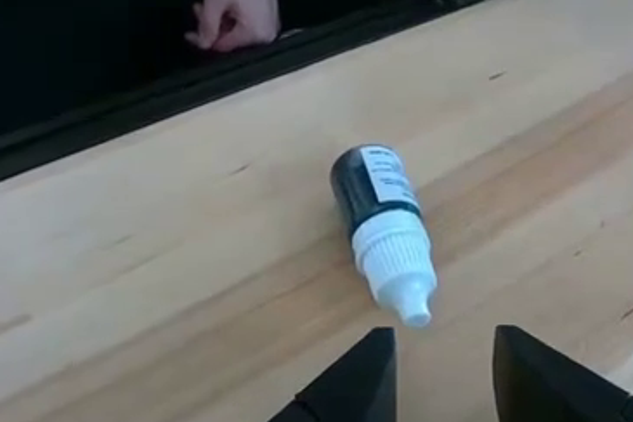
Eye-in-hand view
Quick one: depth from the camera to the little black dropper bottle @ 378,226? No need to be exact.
5 inches
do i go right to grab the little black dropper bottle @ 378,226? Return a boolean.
false
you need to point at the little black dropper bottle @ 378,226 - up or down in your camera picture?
up
